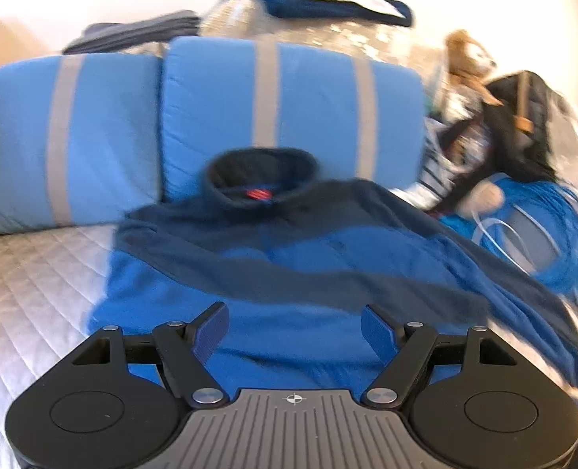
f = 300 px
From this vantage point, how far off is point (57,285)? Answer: ~34.0 cm
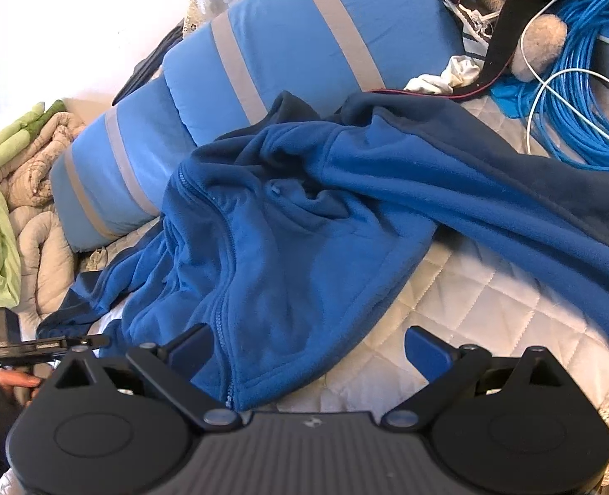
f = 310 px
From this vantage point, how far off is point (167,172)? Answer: ~68.4 cm
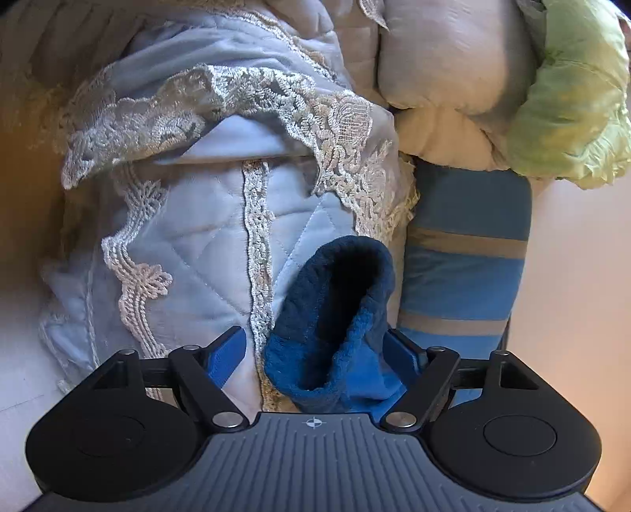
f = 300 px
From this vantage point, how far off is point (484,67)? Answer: ~21.5 cm
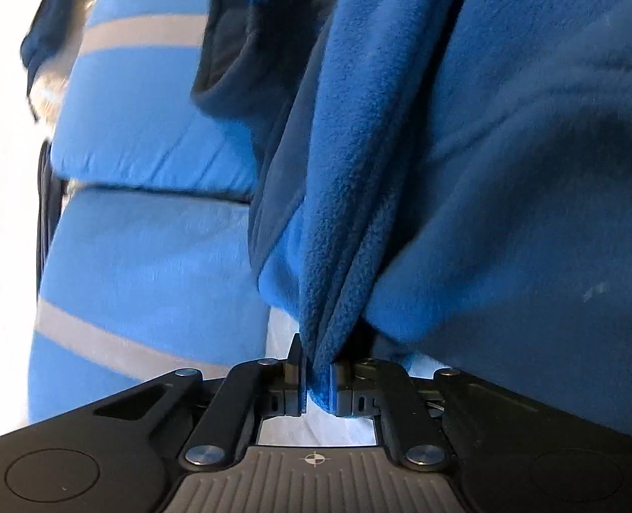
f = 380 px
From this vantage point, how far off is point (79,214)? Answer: ~41.2 cm
